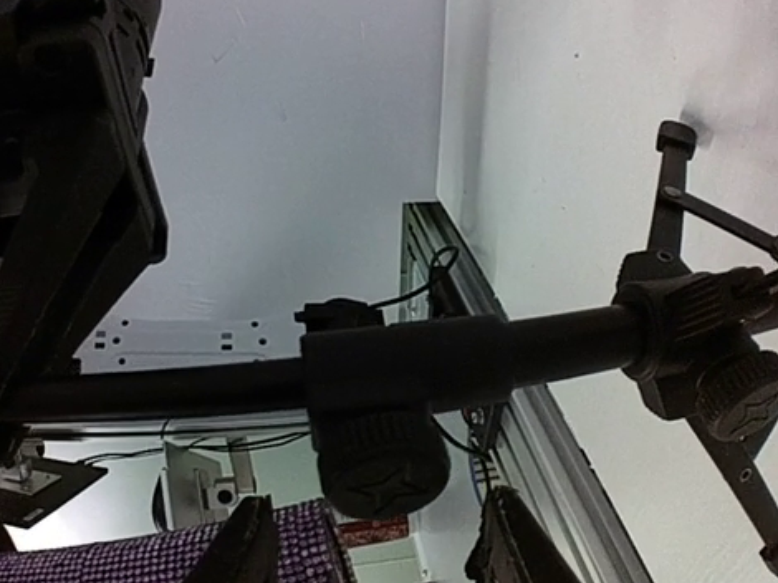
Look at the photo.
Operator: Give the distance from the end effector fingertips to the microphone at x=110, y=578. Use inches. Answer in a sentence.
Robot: The distance separating the microphone at x=110, y=578 from the fingertips is 3.0 inches.
